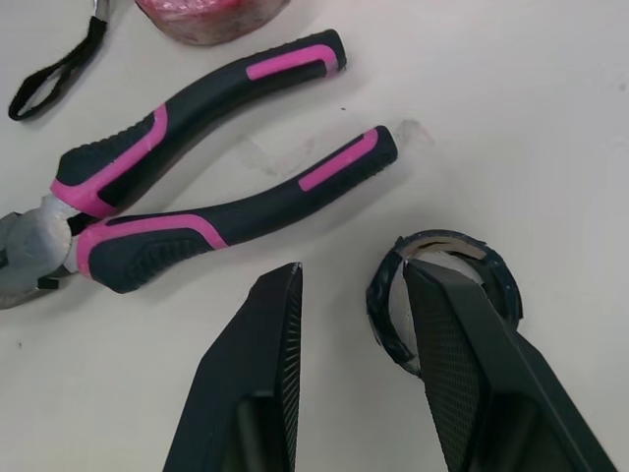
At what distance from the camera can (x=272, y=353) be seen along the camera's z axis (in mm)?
63

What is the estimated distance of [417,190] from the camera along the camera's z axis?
0.415 ft

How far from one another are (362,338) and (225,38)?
114 mm

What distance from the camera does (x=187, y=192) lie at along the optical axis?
0.134 meters

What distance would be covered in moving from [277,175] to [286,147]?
10mm

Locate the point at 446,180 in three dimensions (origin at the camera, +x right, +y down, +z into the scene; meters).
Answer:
(0.043, -0.019, 0.126)

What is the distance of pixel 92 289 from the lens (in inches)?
5.29

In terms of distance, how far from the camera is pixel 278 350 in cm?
6.4

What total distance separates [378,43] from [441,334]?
0.350 ft

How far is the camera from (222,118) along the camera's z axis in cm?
13.6

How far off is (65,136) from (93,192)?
0.142ft

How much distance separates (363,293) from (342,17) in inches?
3.88

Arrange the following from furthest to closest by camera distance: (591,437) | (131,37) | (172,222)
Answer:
(131,37) > (172,222) > (591,437)

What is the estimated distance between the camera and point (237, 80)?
0.395 ft

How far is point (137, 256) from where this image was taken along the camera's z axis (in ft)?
0.380

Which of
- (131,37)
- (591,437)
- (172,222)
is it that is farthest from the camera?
(131,37)

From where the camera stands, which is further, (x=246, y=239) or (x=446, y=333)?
(x=246, y=239)

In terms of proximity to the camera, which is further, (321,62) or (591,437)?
(321,62)

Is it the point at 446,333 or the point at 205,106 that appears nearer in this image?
the point at 446,333

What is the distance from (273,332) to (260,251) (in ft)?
0.208

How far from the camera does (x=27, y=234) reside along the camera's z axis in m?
0.121

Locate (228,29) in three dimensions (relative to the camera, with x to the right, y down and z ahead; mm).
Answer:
(-31, -72, 133)

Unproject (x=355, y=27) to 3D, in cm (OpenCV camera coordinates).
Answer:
(1.4, -7.5, 13.6)
